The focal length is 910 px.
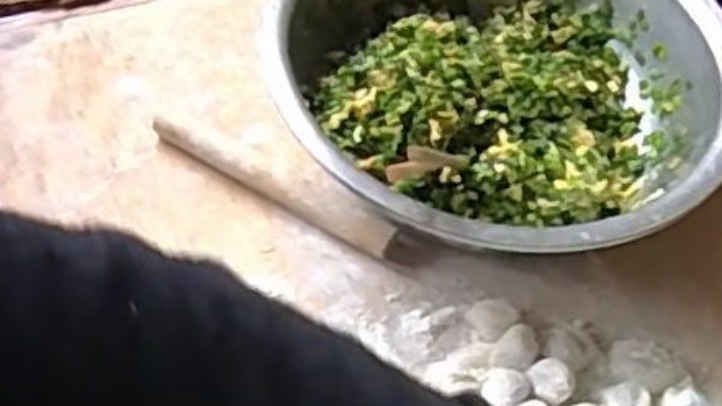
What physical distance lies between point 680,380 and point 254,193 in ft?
0.974

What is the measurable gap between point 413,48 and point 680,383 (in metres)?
0.275

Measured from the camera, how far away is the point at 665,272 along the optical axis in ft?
2.091

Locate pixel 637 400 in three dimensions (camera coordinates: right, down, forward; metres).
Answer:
(0.162, 0.115, 0.567)

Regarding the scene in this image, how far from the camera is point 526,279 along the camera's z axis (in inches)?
24.57

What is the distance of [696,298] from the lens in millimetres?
629

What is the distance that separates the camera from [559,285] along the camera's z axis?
0.624 m

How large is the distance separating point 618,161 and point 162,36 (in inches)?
14.41

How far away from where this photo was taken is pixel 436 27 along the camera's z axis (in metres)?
0.668

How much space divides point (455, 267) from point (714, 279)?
173 mm

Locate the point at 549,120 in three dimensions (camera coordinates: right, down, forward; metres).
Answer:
(0.132, -0.060, 0.659)

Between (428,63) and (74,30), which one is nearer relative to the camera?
(428,63)

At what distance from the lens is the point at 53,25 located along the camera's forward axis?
0.727 m

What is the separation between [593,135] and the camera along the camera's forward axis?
26.48 inches

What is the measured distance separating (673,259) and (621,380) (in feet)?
0.357

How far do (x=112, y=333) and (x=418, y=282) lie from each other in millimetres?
368

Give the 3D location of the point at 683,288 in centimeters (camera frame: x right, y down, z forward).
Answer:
(21.2, 5.5, 63.2)

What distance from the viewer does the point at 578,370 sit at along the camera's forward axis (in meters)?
0.587

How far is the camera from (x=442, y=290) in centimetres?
61.8
